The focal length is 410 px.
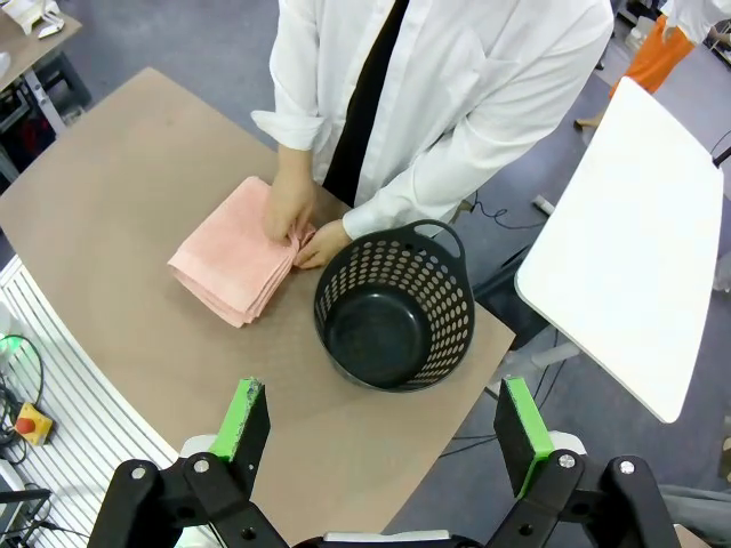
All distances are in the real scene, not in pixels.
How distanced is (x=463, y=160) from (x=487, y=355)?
15.61 inches

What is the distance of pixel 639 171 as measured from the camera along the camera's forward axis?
108.9 centimetres

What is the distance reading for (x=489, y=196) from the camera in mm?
2024

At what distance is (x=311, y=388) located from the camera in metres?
0.727

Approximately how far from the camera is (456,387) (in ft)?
2.509

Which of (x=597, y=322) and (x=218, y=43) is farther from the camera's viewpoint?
(x=218, y=43)

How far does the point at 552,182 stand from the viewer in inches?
83.78

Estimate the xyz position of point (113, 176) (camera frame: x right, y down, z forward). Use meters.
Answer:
(-0.594, -0.246, 0.819)

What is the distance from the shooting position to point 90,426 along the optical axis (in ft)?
2.465

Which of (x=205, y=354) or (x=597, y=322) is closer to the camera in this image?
(x=205, y=354)

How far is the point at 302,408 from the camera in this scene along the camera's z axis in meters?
0.711

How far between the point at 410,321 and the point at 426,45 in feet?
1.639

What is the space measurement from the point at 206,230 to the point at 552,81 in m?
0.637

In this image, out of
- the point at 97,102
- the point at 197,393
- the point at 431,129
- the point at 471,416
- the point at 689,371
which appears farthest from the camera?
the point at 97,102

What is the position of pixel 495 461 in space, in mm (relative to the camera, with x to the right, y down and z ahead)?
(546, 769, 1586)

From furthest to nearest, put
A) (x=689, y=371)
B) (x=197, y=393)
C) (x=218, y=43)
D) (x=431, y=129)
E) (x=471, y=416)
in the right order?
(x=218, y=43), (x=471, y=416), (x=689, y=371), (x=197, y=393), (x=431, y=129)

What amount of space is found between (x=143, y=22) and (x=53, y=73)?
82.9 cm

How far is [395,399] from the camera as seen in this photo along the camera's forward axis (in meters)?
0.741

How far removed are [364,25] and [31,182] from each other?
90.6 centimetres

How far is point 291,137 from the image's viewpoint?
679 mm

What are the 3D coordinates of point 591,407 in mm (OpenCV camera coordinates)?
(1059, 594, 1689)

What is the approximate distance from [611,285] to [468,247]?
3.303ft

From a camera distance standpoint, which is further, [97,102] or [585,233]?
[97,102]
